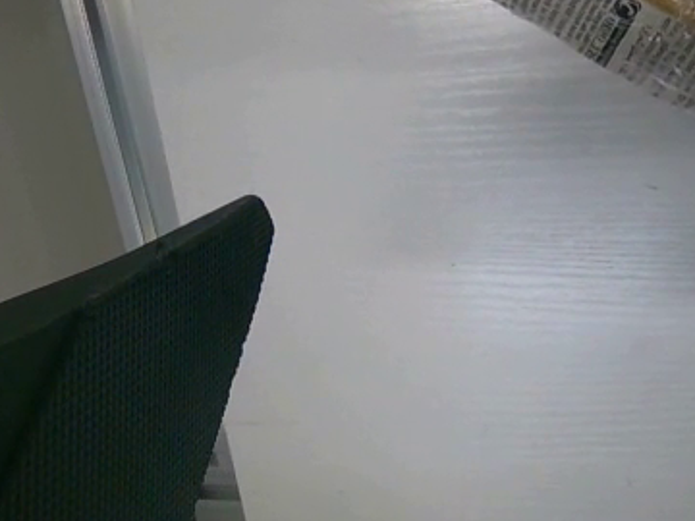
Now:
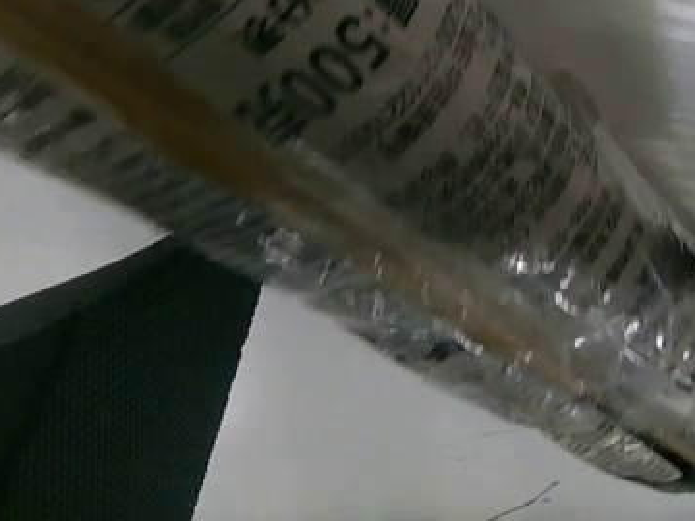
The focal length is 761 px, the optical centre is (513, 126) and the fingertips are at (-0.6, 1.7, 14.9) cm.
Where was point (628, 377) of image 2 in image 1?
out of view
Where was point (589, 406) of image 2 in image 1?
out of view
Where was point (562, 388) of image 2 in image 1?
out of view
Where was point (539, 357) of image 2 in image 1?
[688, 2]
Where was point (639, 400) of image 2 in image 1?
out of view
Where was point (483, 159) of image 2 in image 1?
out of view
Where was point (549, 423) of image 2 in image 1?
out of view
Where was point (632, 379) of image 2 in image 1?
out of view
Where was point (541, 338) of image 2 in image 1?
out of view
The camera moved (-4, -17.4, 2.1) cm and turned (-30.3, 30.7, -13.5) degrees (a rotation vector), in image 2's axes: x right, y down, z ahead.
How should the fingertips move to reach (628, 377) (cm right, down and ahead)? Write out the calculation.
Same point in image 1: out of view, so can't triangulate
Estimated depth ≈ 15.0 cm
Right of the camera = (x - centre x) · depth / focal length = (628 - 513) · 15.0 / 761 = 2.3 cm
Down from the camera = (y - centre y) · depth / focal length = (377 - 126) · 15.0 / 761 = 4.9 cm
Offset = (right, down, depth) - fingertips = (2.3, 4.9, 15.0) - (-0.6, 1.7, 14.9) = (2.9, 3.2, 0.1) cm
Between the fingers? no
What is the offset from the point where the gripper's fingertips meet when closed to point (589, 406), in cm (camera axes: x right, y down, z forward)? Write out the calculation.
Same point in image 1: out of view, so can't triangulate
Estimated depth ≈ 15.6 cm
Right of the camera = (x - centre x) · depth / focal length = (589 - 513) · 15.6 / 761 = 1.6 cm
Down from the camera = (y - centre y) · depth / focal length = (406 - 126) · 15.6 / 761 = 5.7 cm
Offset = (right, down, depth) - fingertips = (1.6, 5.7, 15.6) - (-0.6, 1.7, 14.9) = (2.2, 4.0, 0.7) cm
Between the fingers? no
